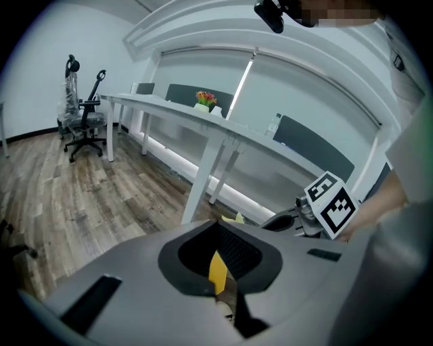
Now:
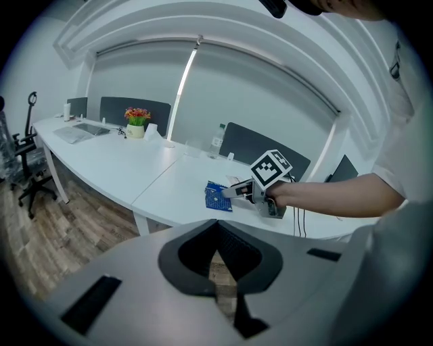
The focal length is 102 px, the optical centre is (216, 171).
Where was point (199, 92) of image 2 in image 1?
[255, 92]
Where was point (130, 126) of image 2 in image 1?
[199, 104]
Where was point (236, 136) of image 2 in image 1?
[289, 128]
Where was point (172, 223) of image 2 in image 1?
[258, 135]
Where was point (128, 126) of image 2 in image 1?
[197, 104]
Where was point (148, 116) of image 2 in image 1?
[215, 101]
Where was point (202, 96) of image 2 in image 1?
[258, 96]
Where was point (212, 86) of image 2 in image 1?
[267, 89]
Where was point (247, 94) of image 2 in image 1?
[298, 99]
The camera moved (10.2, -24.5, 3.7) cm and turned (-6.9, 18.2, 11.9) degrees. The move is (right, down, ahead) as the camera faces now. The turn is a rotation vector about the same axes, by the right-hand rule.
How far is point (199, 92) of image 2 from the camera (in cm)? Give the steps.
Same point in image 1: (255, 92)
Lens distortion: too large to triangulate
Depth ≈ 78.7 cm
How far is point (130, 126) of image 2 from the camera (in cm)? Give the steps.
Same point in image 1: (199, 104)
Lens distortion: too large to triangulate
Depth ≈ 49.9 cm
